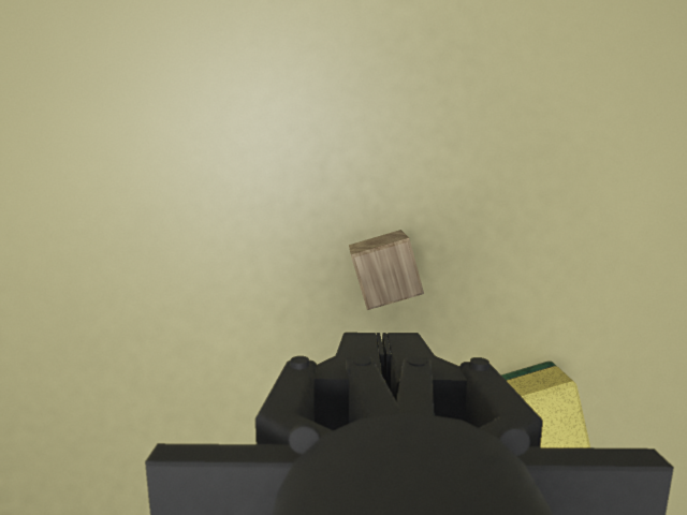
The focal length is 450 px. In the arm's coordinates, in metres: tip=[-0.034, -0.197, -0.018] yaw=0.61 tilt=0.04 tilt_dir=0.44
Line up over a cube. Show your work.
Cube: at (385, 269)
Going straight down, the gripper lands at: (363, 291)
Offset right in the image ≈ 0.010 m
Offset up in the image ≈ 0.011 m
Image right, in the arm's axes = (cos(yaw), sin(yaw)) = (cos(0.61), sin(0.61)) = (0.820, 0.573)
Image up, in the arm's axes = (-sin(yaw), cos(yaw)) = (-0.573, 0.820)
Move = offset right * image right + offset up * image up = 0.010 * (0.820, 0.573) + 0.011 * (-0.573, 0.820) = (0.002, 0.015) m
Target = tip + move = (-0.034, -0.197) + (0.002, 0.015) = (-0.032, -0.182) m
Length of the move = sqrt(0.002^2 + 0.015^2) = 0.015 m
Already lined up (within 0.02 m)? 0.015 < 0.02, so yes
